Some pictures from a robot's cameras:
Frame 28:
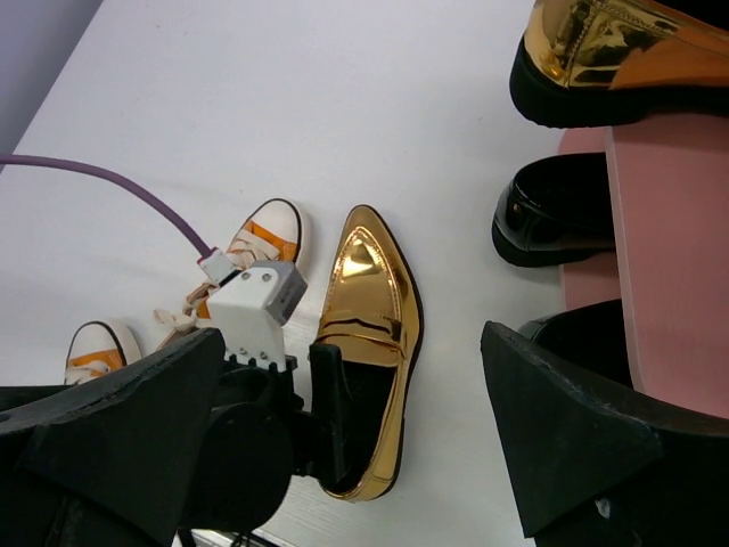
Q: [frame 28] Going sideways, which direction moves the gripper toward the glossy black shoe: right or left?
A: right
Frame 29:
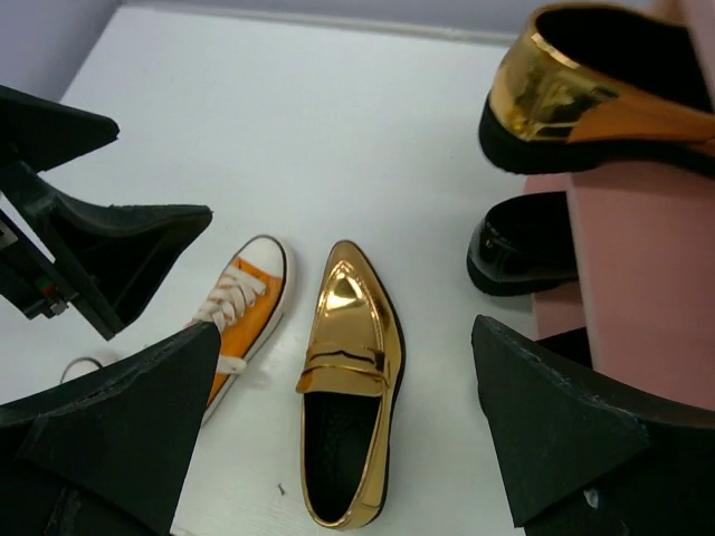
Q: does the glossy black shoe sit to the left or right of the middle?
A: right
